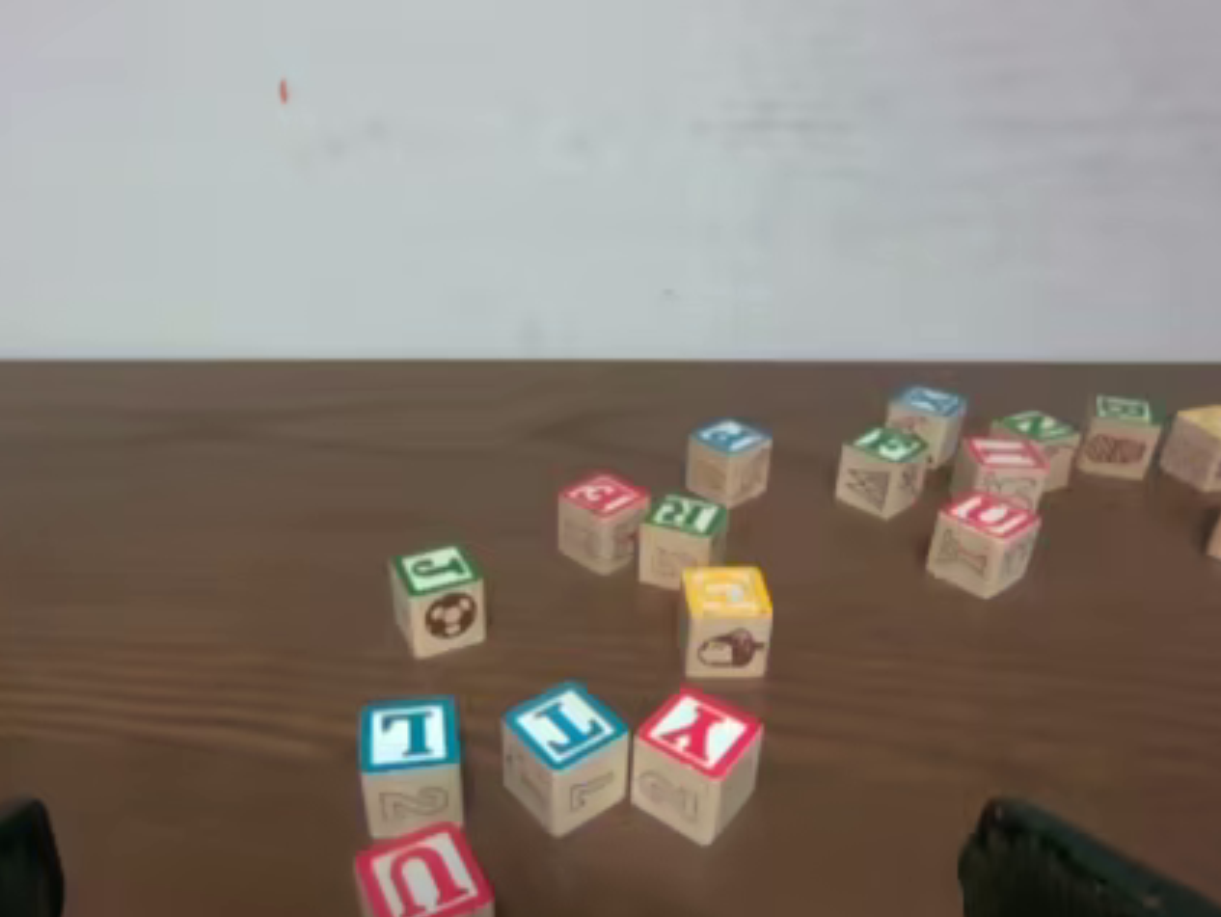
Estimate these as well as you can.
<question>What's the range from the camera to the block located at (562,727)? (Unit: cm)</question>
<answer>29.4 cm</answer>
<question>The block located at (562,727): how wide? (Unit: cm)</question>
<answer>4.4 cm</answer>
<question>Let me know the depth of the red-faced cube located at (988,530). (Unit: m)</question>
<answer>0.379 m</answer>
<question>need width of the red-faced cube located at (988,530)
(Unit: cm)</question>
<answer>4.1 cm</answer>
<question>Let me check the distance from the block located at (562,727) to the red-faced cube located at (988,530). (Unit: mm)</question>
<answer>206 mm</answer>
